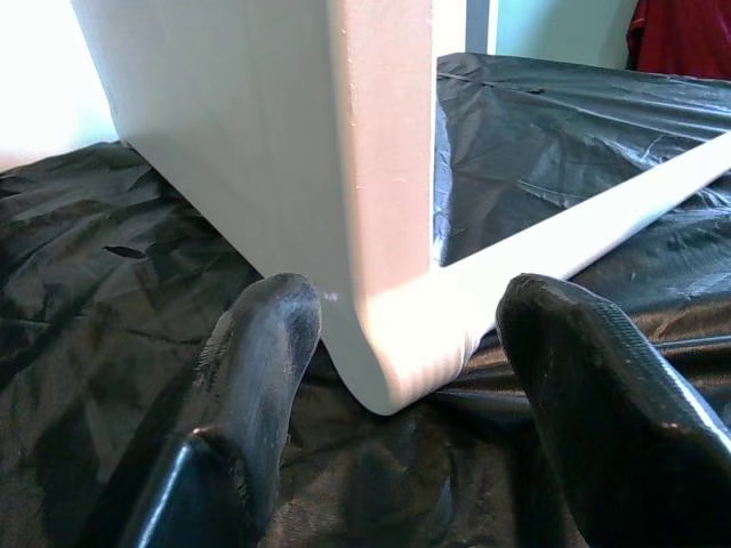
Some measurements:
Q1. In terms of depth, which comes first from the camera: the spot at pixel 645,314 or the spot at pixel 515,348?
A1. the spot at pixel 515,348

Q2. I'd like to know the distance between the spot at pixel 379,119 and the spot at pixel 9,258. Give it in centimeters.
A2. approx. 33.0 cm

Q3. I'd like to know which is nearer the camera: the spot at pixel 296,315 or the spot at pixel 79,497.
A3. the spot at pixel 296,315

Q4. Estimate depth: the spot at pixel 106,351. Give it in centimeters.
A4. approx. 25.3 cm

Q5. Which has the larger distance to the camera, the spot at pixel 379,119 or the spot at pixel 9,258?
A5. the spot at pixel 9,258

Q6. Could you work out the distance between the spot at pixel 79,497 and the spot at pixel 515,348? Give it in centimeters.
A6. approx. 18.5 cm

